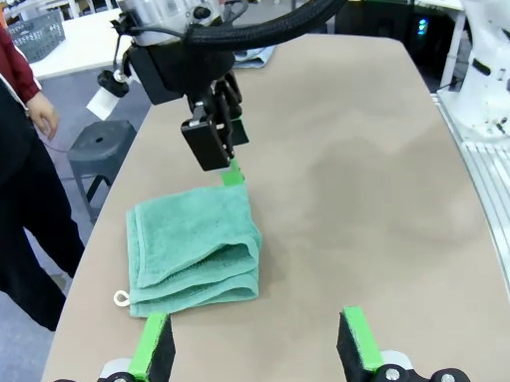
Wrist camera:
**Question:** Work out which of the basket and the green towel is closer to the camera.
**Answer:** The green towel

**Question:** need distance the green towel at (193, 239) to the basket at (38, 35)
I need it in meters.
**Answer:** 1.111 metres

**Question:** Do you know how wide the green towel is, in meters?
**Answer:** 0.176 metres

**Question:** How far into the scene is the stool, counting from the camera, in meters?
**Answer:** 1.382 metres

